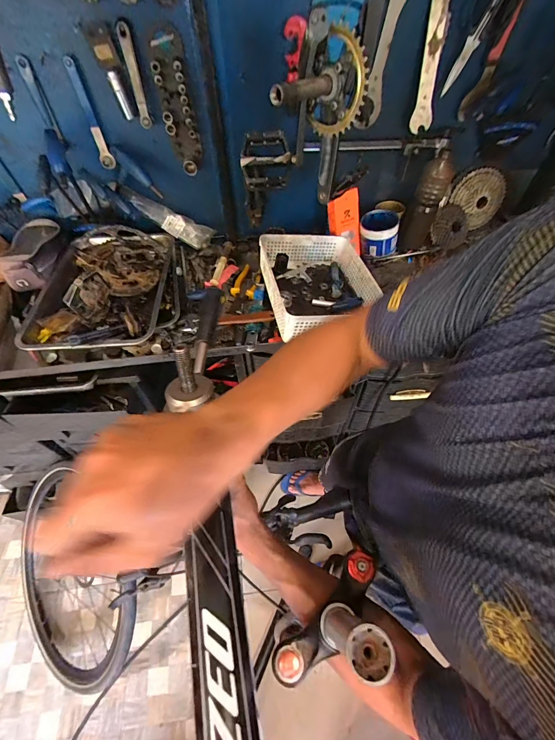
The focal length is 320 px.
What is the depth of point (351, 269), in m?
0.76
